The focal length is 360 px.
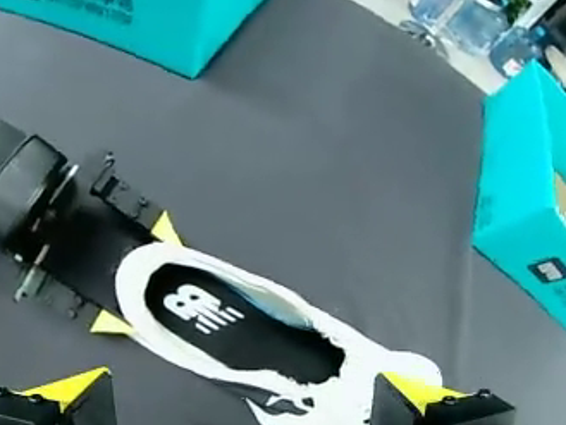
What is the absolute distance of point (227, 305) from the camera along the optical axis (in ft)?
0.921

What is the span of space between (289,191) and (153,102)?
0.176 m

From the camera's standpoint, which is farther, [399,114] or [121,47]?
[399,114]

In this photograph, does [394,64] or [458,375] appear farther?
[394,64]

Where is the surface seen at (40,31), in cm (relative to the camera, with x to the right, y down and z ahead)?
(-30.5, -24.7, 35.1)

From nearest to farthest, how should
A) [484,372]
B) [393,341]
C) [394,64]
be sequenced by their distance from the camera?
[393,341] < [484,372] < [394,64]

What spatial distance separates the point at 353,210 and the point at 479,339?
0.238m

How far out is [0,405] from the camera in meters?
0.055

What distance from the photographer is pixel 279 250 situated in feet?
1.147

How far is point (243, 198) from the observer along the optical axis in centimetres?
35.6

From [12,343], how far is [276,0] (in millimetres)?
547

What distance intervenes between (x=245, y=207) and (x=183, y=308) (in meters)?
0.123

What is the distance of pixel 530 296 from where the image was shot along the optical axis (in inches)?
17.78

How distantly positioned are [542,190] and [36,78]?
0.594 metres

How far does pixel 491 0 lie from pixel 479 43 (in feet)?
2.093

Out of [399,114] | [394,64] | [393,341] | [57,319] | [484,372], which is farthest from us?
[394,64]

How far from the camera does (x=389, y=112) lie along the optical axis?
460 mm

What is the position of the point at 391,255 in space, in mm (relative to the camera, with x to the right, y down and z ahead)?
(121, 46, 388)

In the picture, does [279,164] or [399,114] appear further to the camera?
[399,114]

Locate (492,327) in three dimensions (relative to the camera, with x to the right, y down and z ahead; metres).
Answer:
(0.285, 0.145, 0.407)

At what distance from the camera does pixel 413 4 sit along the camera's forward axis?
6.409ft

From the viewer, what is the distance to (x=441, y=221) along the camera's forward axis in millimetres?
429

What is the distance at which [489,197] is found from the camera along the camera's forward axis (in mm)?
436
